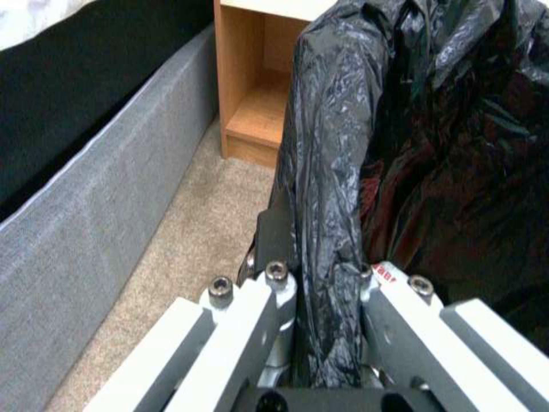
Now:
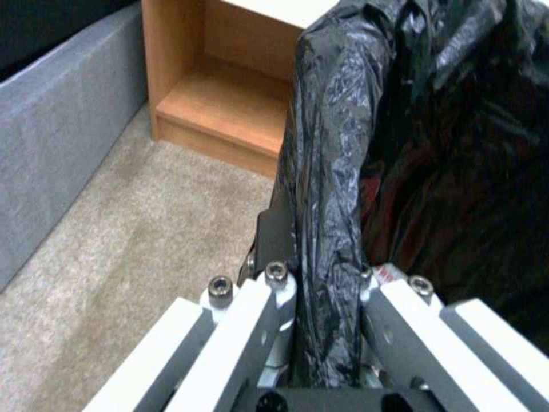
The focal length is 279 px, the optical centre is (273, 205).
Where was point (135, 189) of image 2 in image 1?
[212, 207]
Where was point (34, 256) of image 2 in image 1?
[133, 274]
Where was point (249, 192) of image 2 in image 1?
hidden
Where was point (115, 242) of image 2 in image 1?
[198, 259]
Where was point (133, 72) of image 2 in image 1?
[203, 95]
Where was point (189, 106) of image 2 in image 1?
[255, 122]
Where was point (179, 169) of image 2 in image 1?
[250, 184]
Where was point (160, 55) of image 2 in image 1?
[230, 77]
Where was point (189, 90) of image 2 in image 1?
[254, 106]
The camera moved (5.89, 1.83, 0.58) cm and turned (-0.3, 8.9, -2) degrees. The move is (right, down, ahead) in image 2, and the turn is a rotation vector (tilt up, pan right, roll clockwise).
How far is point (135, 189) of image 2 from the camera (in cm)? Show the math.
Match in image 1: (212, 207)
Lens distortion: small
With the camera's turn undone = (212, 207) rotated by (0.3, -8.9, 2) degrees = (165, 203)
Disparity in x = 165 - 135 = 30 px
Pixels from centre = 165 - 273 = -108 px
Depth = (focal length · move right - pixels from centre · move ahead) / disparity = (279 · 5.89 - (-108) · 0.58) / 30 = (1643.31 - (-62.64)) / 30 = 1705.95 / 30 = 56.9 cm
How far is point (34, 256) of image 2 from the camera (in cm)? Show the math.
Match in image 1: (133, 274)
Lens distortion: small, but non-square pixels can throw off triangulation
Depth ≈ 44.4 cm
